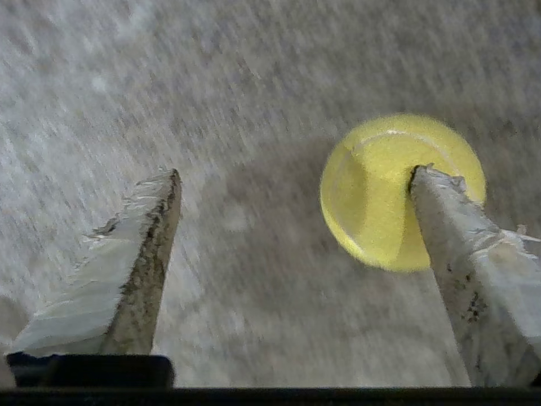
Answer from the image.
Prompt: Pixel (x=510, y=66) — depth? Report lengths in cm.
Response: 15.4

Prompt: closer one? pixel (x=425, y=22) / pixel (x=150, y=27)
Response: pixel (x=425, y=22)

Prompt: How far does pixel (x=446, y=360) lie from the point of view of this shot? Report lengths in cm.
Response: 21.1

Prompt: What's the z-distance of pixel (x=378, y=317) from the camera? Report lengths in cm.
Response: 21.7

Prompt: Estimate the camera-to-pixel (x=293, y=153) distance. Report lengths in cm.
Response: 19.9

